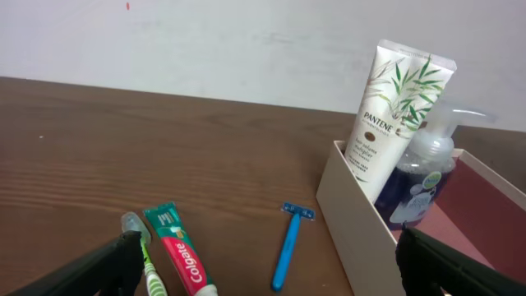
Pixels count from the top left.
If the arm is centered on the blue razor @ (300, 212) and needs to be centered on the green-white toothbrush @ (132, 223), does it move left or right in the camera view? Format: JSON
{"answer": "left"}
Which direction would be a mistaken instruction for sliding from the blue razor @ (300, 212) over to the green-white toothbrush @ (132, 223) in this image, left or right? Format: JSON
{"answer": "right"}
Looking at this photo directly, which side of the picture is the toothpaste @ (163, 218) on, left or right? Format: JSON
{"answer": "left"}
